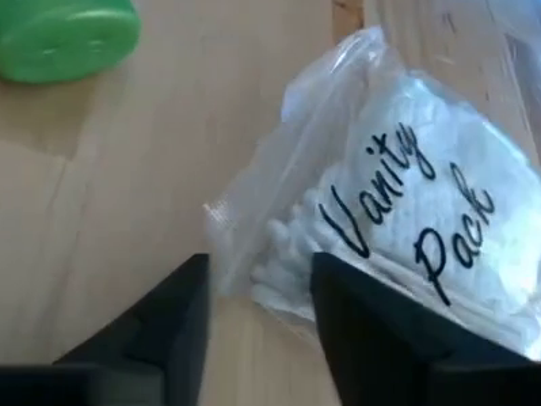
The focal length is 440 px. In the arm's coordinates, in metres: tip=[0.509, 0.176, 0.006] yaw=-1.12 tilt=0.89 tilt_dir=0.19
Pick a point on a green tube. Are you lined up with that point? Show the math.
Green tube: at (41, 10)
Spot straight below the gripper: (269, 268)
Offset right in the image ~ -0.061 m
Offset up in the image ~ 0.048 m
Image right, in the arm's axes = (cos(yaw), sin(yaw)) = (cos(-1.12), sin(-1.12)) = (0.436, -0.900)
Image up, in the arm's axes = (-sin(yaw), cos(yaw)) = (0.900, 0.436)
Move = offset right * image right + offset up * image up = -0.061 * (0.436, -0.900) + 0.048 * (0.900, 0.436) = (0.017, 0.076) m
New position = tip + move = (0.509, 0.176) + (0.017, 0.076) = (0.526, 0.252) m
Length of the move = sqrt(0.017**2 + 0.076**2) = 0.078 m
Lined up (within 0.02 m)? 0.078 >= 0.02, so no
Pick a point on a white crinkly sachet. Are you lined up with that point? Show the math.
White crinkly sachet: at (421, 207)
Spot straight below the gripper: (269, 268)
Offset right in the image ~ 0.033 m
Offset up in the image ~ 0.014 m
Image right, in the arm's axes = (cos(yaw), sin(yaw)) = (cos(-1.12), sin(-1.12)) = (0.436, -0.900)
Image up, in the arm's axes = (-sin(yaw), cos(yaw)) = (0.900, 0.436)
Move = offset right * image right + offset up * image up = 0.033 * (0.436, -0.900) + 0.014 * (0.900, 0.436) = (0.027, -0.024) m
New position = tip + move = (0.509, 0.176) + (0.027, -0.024) = (0.536, 0.152) m
Length of the move = sqrt(0.027**2 + (-0.024)**2) = 0.036 m
Lined up (within 0.02 m)? 0.036 >= 0.02, so no
